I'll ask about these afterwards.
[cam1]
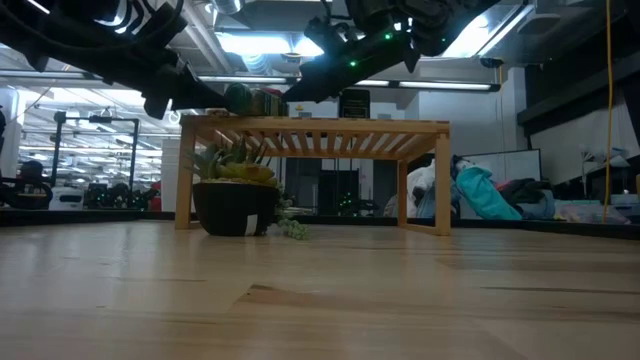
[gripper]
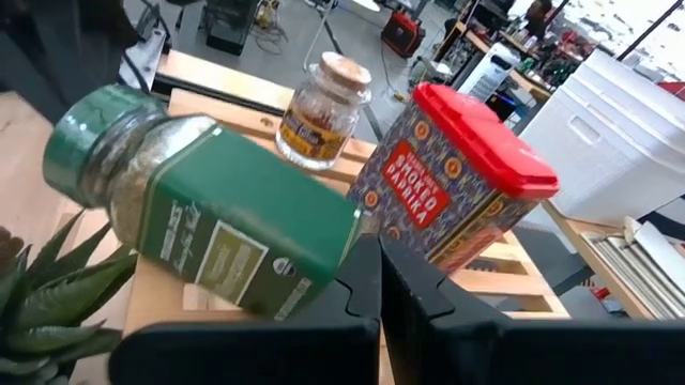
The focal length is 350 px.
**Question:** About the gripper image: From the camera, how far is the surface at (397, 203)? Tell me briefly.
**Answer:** 15.9 centimetres, roughly.

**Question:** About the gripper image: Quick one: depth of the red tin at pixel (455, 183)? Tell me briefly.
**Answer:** Depth: 13.5 centimetres.

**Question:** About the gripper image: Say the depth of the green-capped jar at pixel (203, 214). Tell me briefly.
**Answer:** About 10.0 centimetres from the camera.

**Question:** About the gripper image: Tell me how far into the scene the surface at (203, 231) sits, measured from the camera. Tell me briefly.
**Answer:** The surface at (203, 231) sits about 10.2 centimetres away.

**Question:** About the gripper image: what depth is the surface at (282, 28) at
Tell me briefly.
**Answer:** 295.4 centimetres.

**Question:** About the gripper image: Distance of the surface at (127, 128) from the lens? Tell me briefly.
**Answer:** 10.6 centimetres.

